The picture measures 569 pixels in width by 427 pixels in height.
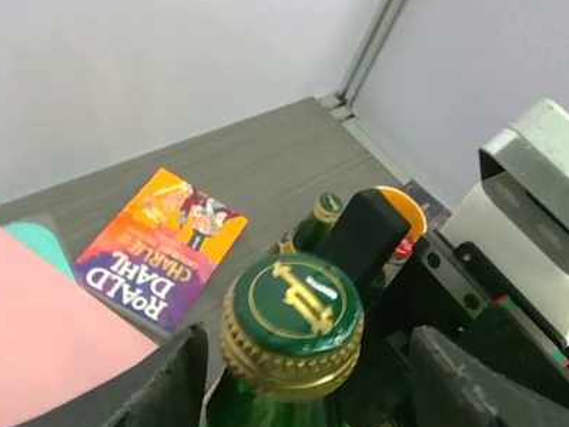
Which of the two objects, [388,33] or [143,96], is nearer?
[143,96]

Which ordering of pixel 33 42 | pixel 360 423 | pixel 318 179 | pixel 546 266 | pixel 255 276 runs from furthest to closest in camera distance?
1. pixel 318 179
2. pixel 33 42
3. pixel 360 423
4. pixel 546 266
5. pixel 255 276

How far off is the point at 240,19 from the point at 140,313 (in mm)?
366

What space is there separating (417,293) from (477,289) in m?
0.03

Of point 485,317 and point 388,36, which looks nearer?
point 485,317

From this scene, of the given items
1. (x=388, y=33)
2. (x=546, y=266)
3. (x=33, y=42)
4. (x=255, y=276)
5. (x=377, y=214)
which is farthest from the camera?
(x=388, y=33)

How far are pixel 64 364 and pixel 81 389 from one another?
3.0 cm

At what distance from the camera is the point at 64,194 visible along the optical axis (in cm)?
67.8

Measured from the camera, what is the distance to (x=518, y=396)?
9.0 centimetres

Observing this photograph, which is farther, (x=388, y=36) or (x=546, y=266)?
(x=388, y=36)

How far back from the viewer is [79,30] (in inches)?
21.77

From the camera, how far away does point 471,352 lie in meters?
0.18

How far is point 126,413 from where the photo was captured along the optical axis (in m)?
0.09

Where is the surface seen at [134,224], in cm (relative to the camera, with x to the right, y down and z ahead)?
(-17.2, 1.5, 66.4)

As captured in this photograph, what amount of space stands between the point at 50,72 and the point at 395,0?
0.54 meters

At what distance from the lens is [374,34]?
0.93 meters

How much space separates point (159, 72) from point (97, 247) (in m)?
0.21

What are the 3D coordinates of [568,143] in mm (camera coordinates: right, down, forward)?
(76, -19, 147)

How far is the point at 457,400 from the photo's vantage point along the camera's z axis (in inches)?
3.76

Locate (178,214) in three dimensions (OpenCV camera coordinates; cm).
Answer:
(-12.7, 0.3, 69.5)

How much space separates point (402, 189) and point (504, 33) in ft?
0.86

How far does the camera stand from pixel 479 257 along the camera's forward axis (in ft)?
0.63

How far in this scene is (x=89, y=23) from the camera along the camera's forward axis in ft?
1.82
